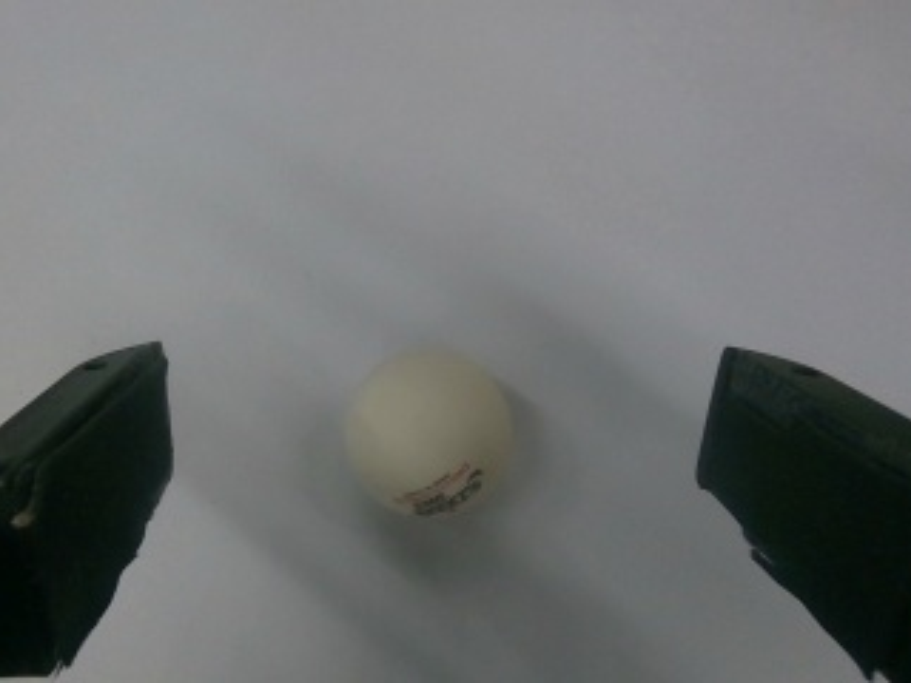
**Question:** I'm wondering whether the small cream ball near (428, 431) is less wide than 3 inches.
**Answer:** Yes

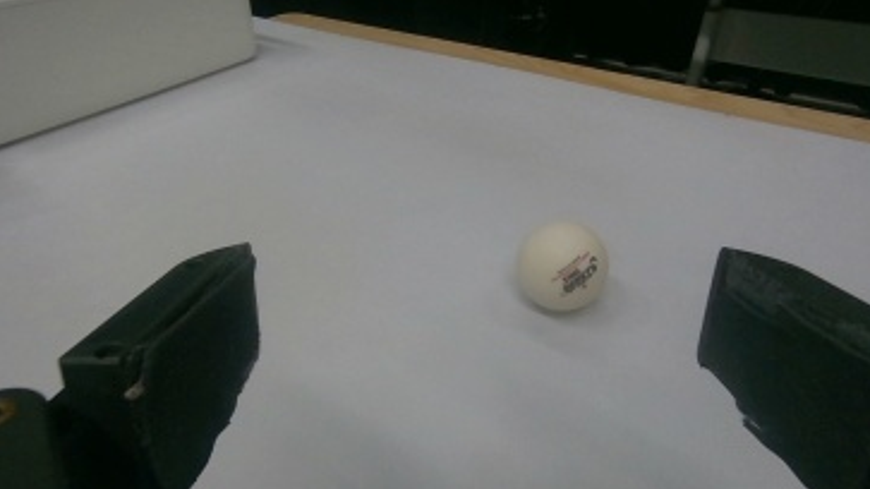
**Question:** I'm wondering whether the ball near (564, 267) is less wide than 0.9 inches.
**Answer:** No

